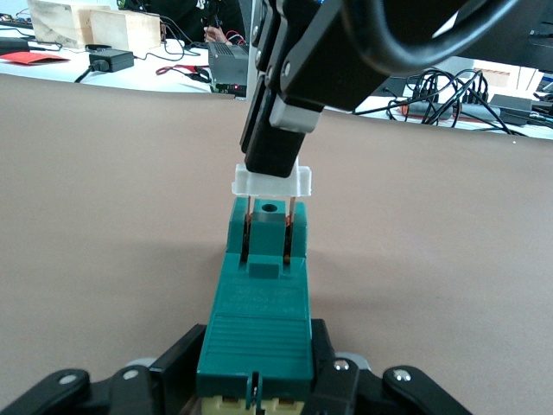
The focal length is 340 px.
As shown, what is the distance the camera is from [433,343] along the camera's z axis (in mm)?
175

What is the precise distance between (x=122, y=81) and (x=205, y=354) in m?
0.609

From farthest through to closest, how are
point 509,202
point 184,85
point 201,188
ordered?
point 184,85
point 509,202
point 201,188

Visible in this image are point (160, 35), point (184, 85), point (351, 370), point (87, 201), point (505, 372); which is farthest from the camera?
point (160, 35)

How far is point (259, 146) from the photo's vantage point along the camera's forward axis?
0.487 feet

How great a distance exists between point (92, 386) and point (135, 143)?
0.966ft

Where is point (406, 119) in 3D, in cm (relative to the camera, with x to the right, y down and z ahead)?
(23.8, -17.1, 62.3)

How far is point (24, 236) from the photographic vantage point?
20.9cm

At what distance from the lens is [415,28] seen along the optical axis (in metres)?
0.093

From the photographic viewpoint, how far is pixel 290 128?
0.135 m

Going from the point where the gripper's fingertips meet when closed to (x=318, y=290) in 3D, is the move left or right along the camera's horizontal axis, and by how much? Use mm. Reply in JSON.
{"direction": "right", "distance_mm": 34}

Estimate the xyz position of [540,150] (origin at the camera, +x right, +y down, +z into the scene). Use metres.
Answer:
(0.406, -0.094, 0.516)

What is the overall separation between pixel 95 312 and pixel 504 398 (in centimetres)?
19.9

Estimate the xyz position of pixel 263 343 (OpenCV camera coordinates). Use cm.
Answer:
(-0.6, 4.9, 12.4)

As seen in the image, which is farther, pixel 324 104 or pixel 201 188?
pixel 201 188

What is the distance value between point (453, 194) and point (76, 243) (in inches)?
13.08

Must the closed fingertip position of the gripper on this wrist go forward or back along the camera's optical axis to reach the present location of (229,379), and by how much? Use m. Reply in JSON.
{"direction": "back", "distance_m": 0.051}

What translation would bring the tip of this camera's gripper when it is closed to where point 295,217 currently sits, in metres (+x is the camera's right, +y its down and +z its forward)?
(0.019, -0.059, 0.007)

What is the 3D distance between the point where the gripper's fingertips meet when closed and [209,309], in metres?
0.032

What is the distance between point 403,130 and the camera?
0.520m

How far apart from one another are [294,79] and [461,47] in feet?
0.165

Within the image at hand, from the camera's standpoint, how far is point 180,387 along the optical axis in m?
0.120

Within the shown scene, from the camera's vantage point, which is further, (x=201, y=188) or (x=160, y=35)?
(x=160, y=35)

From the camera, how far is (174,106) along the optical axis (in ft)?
1.587

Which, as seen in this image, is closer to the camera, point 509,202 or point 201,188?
point 201,188

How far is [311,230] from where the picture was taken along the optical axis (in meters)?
0.252

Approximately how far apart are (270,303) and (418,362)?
0.275 ft
